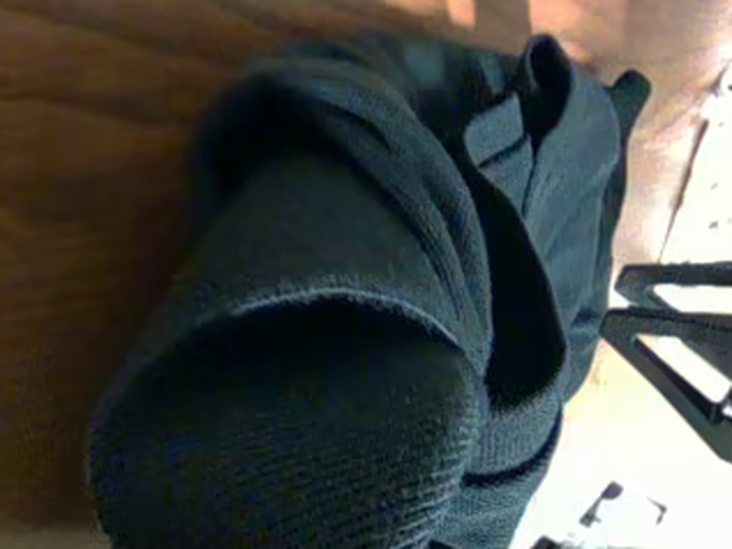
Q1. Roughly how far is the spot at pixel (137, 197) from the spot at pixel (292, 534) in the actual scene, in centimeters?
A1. about 10.4 cm

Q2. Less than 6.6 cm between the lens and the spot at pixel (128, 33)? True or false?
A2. false

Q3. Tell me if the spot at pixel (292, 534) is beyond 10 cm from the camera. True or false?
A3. false

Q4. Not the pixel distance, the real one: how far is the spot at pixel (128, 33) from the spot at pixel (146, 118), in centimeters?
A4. about 1.8 cm

